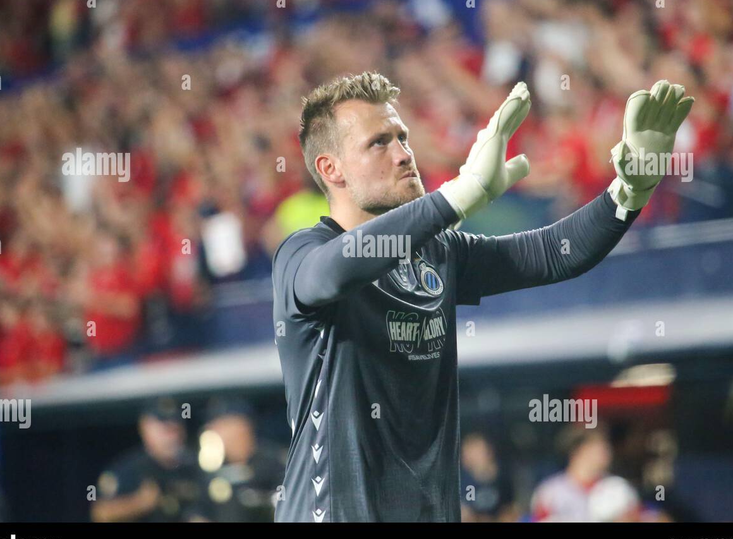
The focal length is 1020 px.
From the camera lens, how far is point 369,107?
2.67m

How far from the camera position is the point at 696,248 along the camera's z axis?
5.38m

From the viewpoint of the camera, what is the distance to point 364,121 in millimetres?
2636

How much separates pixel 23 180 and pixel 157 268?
2.29 meters

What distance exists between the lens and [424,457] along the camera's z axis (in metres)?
2.49

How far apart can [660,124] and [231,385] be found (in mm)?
4545

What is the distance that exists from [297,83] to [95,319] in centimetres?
232

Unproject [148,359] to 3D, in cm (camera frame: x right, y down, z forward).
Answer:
(-154, 64, 723)

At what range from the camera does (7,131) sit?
370 inches

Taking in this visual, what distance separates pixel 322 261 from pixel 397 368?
14.1 inches

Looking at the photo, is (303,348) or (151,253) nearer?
(303,348)

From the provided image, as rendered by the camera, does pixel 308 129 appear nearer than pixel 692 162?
Yes

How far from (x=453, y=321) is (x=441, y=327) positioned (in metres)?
0.10

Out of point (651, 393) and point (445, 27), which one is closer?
point (651, 393)

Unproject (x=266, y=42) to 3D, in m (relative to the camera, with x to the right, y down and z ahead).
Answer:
(-0.79, -1.79, 8.08)

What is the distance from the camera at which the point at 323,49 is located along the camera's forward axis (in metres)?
7.56

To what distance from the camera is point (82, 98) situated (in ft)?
29.4

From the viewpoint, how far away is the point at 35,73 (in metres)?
9.61

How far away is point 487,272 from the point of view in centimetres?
279

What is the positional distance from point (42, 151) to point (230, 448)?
181 inches

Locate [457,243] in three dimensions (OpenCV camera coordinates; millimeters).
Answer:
(249, -71, 2799)
